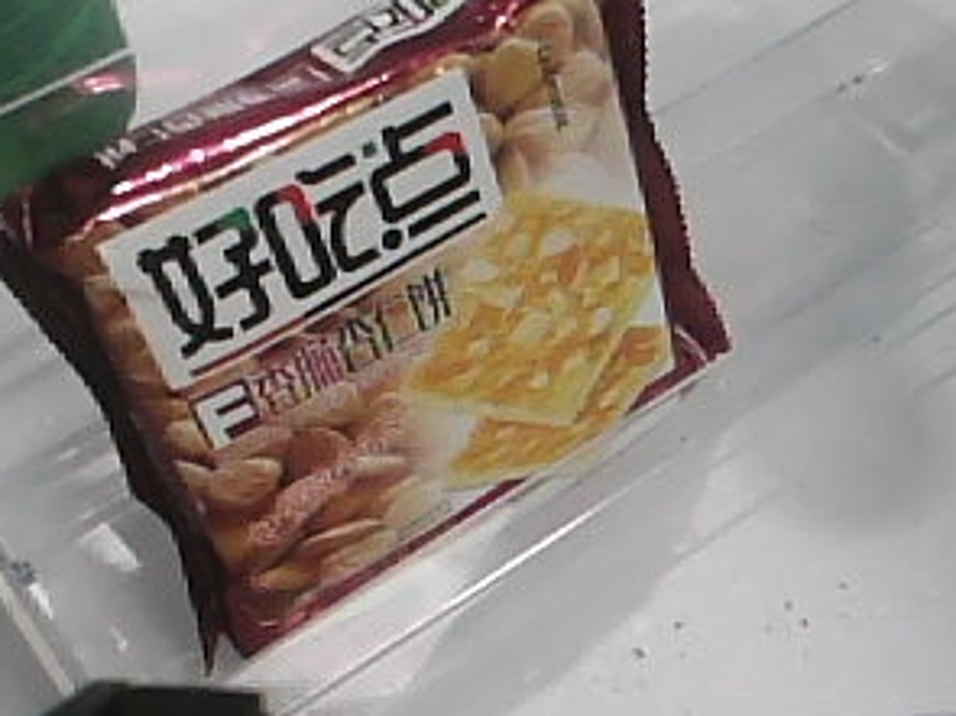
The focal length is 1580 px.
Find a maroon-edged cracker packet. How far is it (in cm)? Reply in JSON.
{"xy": [354, 296], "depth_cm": 32.5}
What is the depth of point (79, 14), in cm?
30.9
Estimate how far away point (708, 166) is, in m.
0.47
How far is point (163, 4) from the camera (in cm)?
50.4
